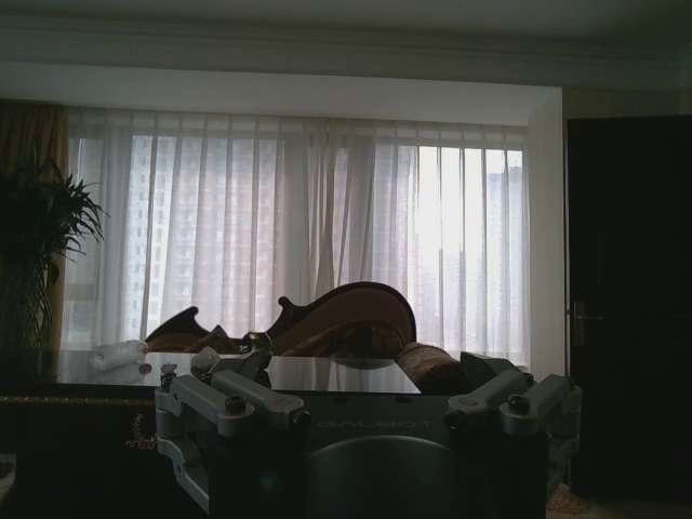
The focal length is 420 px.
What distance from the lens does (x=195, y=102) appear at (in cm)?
291.8

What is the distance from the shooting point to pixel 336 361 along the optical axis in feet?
4.283

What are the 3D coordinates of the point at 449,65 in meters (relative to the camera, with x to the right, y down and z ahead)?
(0.616, -1.112, 2.394)

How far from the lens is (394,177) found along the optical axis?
3288mm

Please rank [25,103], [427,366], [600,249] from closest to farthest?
[427,366], [600,249], [25,103]

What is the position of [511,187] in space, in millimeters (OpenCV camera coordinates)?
(1344, -575, 3313)

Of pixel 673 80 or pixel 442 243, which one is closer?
pixel 673 80

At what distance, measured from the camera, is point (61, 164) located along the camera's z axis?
120.21 inches

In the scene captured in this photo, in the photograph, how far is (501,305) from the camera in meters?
3.251

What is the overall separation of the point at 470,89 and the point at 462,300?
1.494m

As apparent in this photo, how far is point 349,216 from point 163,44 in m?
1.641

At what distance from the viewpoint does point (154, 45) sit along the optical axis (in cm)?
234.6

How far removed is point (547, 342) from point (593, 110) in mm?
1366

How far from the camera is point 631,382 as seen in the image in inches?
84.53

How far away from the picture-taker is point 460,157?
3.304m

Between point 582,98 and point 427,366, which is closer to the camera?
point 427,366

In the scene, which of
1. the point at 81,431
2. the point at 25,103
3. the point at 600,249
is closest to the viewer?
the point at 81,431

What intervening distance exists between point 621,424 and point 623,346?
0.396 m

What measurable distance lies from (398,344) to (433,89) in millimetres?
1514

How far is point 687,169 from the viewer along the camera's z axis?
2.183 m

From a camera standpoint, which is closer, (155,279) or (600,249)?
(600,249)

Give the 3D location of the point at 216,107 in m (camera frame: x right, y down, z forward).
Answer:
(-0.896, -1.106, 3.041)

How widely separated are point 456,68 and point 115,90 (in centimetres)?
216.6
